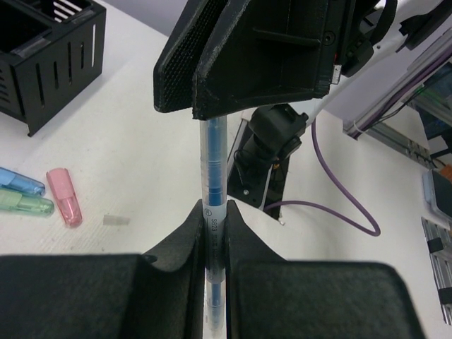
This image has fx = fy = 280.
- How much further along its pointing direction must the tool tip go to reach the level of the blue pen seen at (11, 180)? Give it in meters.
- 0.143 m
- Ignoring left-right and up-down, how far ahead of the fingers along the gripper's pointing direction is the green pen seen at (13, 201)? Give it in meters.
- 0.116 m
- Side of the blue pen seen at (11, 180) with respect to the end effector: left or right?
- left
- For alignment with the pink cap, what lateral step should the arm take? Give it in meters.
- 0.223 m to the left
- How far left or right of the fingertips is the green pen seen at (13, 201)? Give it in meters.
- 0.258 m to the left
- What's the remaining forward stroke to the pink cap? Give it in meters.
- 0.161 m
